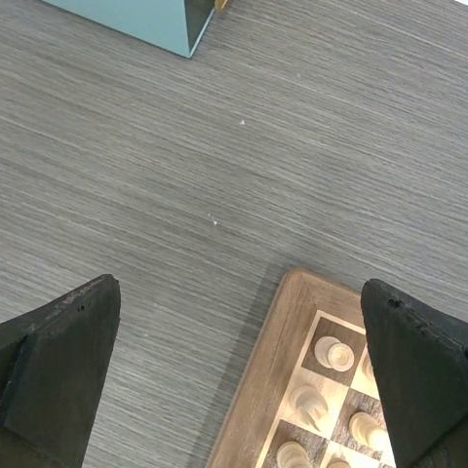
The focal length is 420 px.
Give the horizontal offset in the image from the fingertips to the board at <314, 312>. In m, please.
0.042 meters to the right.

What distance along the pointing axis separates the jaws from the board at <314, 312>? In m, please.
0.041 meters.

